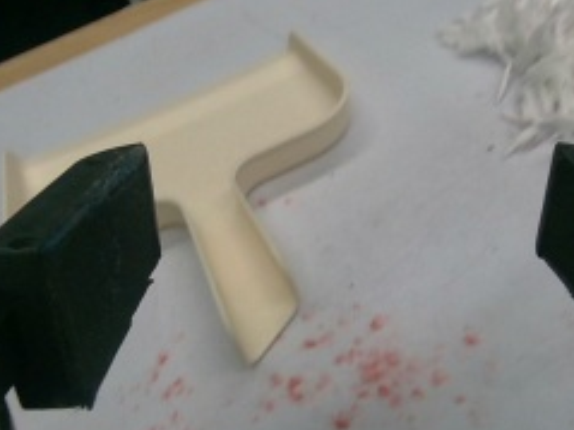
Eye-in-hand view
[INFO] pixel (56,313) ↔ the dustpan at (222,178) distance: 18.7 cm
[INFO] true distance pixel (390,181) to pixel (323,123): 4.2 cm
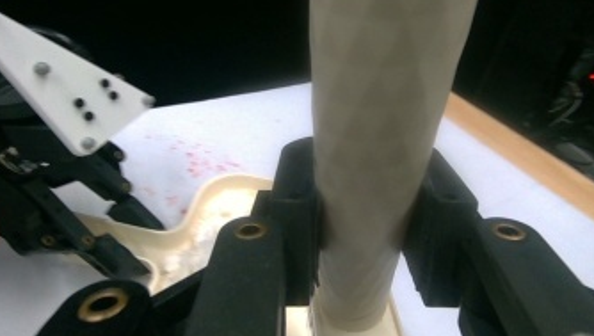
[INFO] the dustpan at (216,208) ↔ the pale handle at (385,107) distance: 26.9 cm
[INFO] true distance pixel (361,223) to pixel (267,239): 2.3 cm
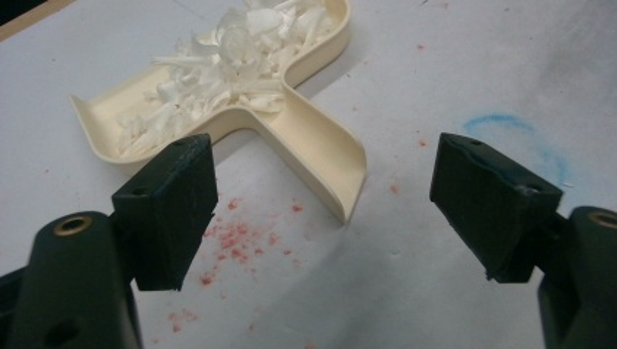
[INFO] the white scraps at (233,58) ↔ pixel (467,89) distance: 12.8 cm
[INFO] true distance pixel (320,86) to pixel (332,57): 2.1 cm
